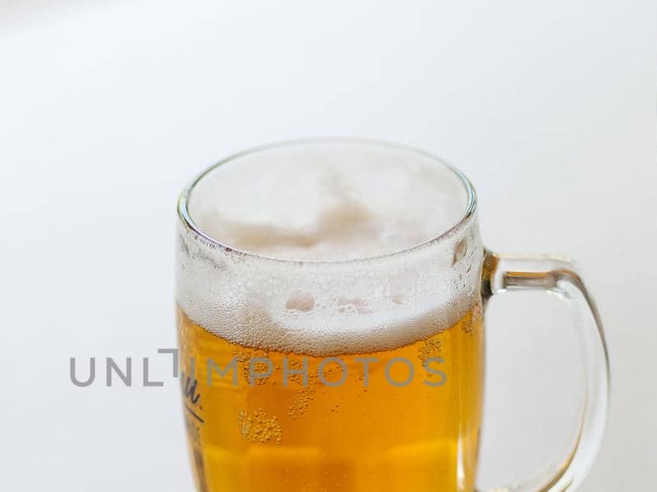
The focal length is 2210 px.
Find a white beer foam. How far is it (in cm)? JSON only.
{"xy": [329, 249], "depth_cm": 60.0}
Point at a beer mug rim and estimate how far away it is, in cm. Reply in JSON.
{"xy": [316, 145], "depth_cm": 62.2}
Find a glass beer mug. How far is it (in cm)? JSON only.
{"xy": [350, 380], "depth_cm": 56.1}
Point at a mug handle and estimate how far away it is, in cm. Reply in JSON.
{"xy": [595, 395], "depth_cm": 60.3}
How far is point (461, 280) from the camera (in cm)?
57.4
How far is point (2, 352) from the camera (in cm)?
74.7
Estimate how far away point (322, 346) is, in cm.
55.9
